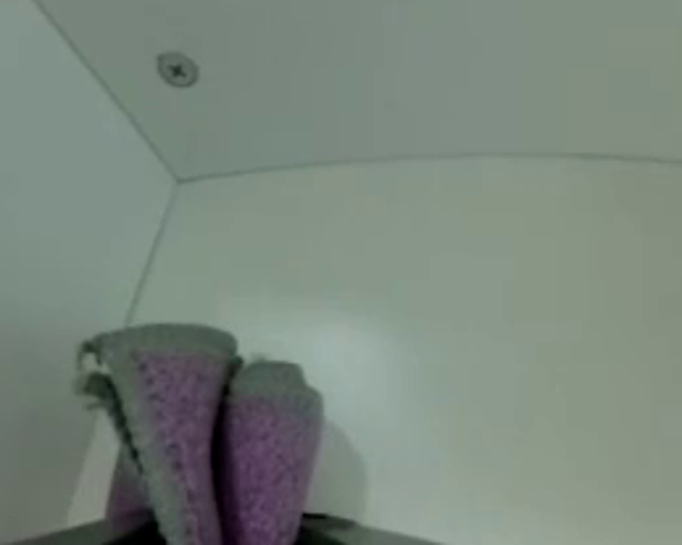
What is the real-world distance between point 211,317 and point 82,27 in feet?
0.388

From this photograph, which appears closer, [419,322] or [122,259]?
[419,322]

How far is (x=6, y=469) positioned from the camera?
0.089 metres

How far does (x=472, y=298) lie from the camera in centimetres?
12.5

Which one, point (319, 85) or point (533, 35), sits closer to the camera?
point (533, 35)

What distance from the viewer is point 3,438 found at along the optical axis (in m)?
0.090

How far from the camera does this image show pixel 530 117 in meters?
0.136

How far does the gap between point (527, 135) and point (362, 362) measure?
0.100 metres

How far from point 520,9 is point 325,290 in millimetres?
105

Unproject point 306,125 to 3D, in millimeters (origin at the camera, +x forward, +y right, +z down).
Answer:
(151, -12, -57)

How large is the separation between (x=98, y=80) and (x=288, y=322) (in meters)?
0.123

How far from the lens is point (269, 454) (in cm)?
8.0

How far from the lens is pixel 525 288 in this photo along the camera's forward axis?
123 mm

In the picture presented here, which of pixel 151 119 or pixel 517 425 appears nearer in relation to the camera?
pixel 517 425

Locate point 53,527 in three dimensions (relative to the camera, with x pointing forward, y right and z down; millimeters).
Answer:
(104, -103, 96)

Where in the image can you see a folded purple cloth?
(222,493)

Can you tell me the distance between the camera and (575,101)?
128mm

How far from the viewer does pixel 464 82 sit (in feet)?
0.425
